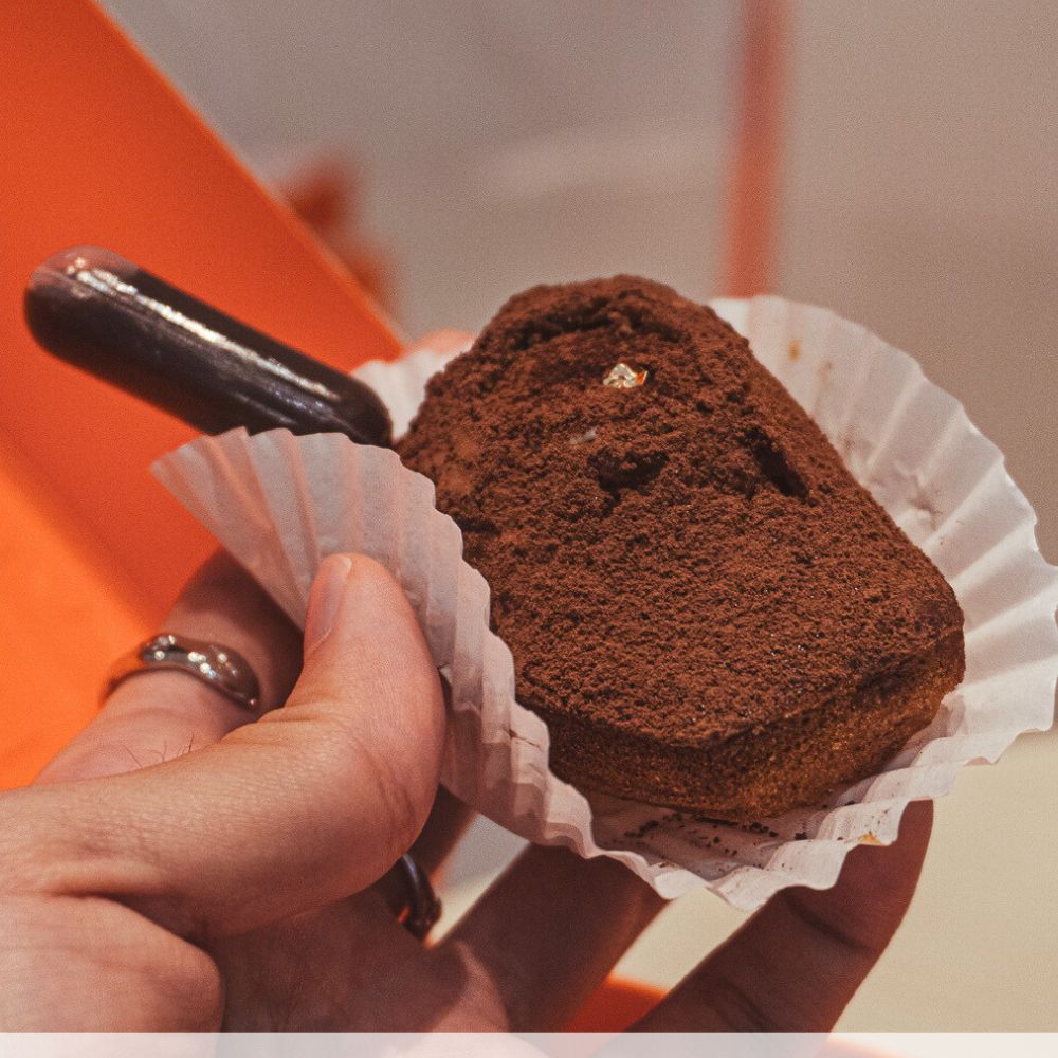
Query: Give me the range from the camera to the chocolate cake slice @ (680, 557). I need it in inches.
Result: 7.5
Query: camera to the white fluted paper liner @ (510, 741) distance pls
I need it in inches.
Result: 7.4
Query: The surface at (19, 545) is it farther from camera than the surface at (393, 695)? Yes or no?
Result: yes
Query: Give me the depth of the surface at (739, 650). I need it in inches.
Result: 7.2
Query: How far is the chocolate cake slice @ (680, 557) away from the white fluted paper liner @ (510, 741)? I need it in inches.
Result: 1.1
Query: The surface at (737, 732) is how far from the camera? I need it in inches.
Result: 7.1
